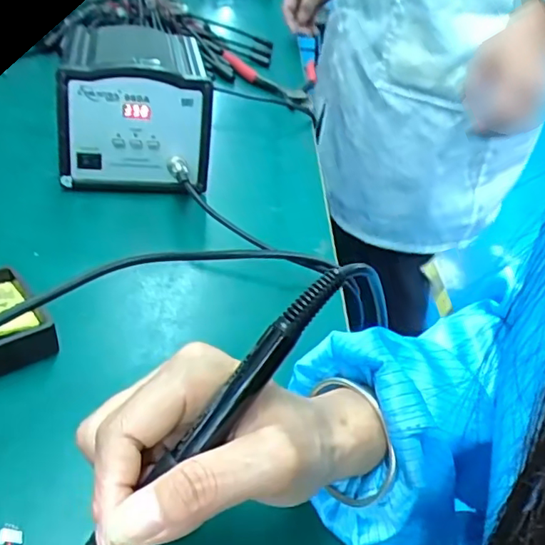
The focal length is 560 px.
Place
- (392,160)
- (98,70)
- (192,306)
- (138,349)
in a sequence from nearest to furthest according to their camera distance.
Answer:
(138,349) < (192,306) < (98,70) < (392,160)

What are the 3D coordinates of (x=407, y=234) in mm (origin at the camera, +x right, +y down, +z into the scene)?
(208, -59, 868)

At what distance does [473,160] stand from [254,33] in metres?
0.429

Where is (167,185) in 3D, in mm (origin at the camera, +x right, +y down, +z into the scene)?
(-98, -81, 526)

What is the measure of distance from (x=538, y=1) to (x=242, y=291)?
1.637ft

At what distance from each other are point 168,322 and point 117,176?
18.7 centimetres

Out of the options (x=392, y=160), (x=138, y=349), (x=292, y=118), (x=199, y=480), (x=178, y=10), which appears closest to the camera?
(x=199, y=480)

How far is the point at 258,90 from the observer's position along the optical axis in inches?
29.70

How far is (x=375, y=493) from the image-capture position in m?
0.270

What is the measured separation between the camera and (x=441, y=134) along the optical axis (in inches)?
30.23

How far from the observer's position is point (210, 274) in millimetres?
443

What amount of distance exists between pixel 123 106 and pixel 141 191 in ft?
0.256

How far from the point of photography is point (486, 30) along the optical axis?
730 millimetres

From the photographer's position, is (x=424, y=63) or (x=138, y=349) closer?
(x=138, y=349)

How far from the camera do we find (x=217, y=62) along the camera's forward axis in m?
0.834

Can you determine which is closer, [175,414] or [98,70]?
[175,414]

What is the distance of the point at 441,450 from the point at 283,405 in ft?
0.270

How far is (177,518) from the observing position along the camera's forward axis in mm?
191

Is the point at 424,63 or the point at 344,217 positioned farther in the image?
the point at 344,217

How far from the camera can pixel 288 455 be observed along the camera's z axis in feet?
0.657

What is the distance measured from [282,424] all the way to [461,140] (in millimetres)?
673

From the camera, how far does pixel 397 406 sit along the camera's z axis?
25.2 cm

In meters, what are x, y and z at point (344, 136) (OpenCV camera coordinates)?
(0.106, -0.200, 0.831)
